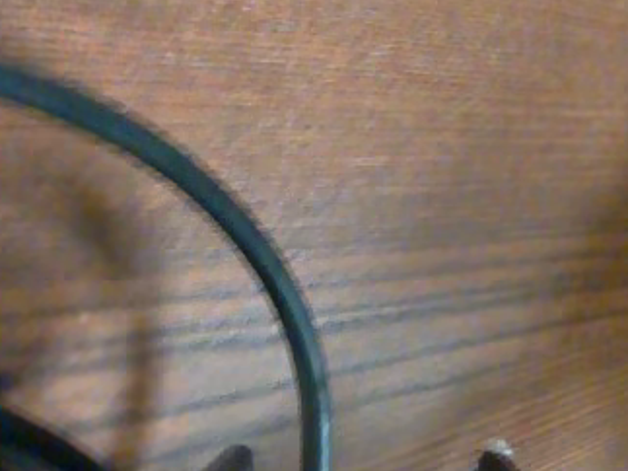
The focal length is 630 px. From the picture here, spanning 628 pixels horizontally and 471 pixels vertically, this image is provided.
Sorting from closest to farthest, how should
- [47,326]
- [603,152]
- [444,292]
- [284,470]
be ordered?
[47,326]
[284,470]
[444,292]
[603,152]

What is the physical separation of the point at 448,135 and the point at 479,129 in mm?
12

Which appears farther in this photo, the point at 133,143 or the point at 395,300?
the point at 395,300

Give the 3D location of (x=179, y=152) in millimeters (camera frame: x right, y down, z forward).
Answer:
(-27, -17, 131)

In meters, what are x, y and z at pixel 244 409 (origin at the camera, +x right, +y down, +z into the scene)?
(-0.015, 0.038, 0.137)

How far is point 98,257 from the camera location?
0.405 feet

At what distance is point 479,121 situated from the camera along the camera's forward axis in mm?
173

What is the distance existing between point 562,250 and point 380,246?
70mm

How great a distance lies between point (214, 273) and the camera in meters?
0.135

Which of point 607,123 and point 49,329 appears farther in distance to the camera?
point 607,123

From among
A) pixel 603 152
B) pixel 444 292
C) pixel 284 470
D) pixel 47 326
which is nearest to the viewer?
pixel 47 326

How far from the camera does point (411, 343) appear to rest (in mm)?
160

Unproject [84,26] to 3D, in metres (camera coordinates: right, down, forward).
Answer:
(-0.042, -0.039, 0.123)

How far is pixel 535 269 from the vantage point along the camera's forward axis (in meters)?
0.184

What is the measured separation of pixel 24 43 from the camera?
0.118 meters

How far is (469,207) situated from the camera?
171mm

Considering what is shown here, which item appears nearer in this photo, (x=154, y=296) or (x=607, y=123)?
(x=154, y=296)

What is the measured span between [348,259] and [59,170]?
65 mm

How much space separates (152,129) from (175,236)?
0.85 inches

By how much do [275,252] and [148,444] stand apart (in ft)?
0.153

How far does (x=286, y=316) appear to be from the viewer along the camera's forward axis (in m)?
0.141

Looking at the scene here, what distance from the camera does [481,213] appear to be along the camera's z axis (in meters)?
0.173
